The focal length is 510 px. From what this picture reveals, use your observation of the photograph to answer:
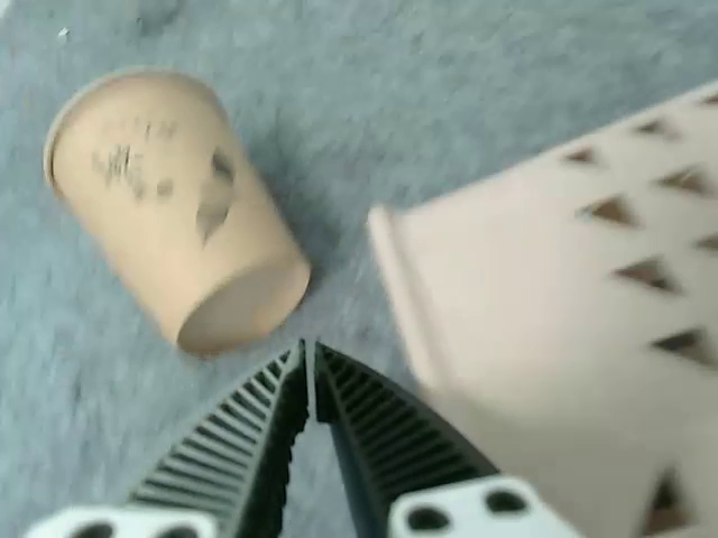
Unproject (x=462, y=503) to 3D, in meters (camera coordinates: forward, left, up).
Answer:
(0.070, -0.016, -0.033)

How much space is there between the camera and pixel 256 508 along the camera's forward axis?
0.079m

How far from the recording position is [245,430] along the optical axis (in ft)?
0.297

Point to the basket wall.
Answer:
(561,304)

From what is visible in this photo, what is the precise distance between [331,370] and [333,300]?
89mm

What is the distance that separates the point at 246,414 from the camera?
0.313ft

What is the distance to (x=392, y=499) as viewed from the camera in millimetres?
76

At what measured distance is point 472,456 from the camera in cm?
8.4

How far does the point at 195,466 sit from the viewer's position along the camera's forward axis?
0.083 m

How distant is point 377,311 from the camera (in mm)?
197

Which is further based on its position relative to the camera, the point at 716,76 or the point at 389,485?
the point at 716,76

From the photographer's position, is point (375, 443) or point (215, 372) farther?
point (215, 372)

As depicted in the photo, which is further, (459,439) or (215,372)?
(215,372)

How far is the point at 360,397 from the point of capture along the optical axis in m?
0.101

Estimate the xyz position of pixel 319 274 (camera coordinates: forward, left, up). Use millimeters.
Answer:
(206, 12, -4)

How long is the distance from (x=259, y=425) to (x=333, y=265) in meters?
0.117
